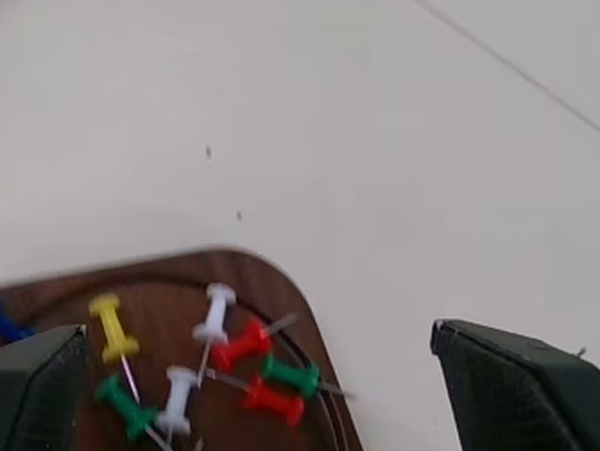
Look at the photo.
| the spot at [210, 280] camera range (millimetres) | 176 |
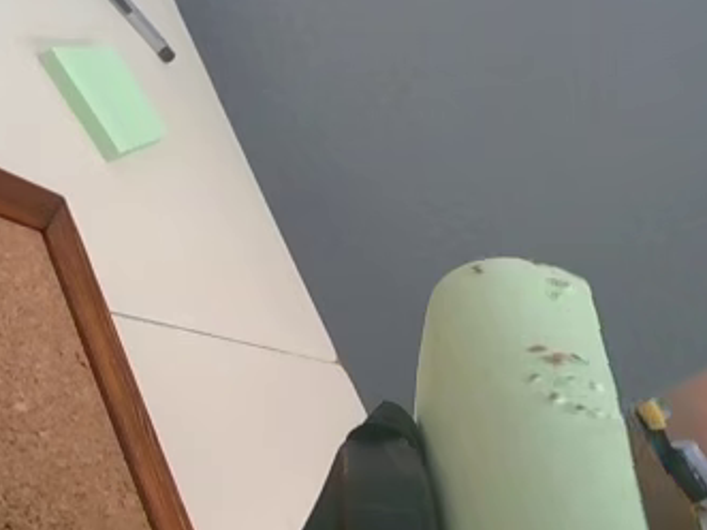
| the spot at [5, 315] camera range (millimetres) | 239 |
